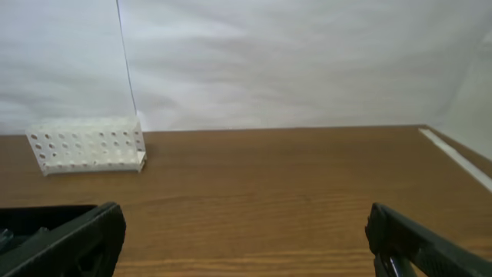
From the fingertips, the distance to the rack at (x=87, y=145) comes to 44 cm.
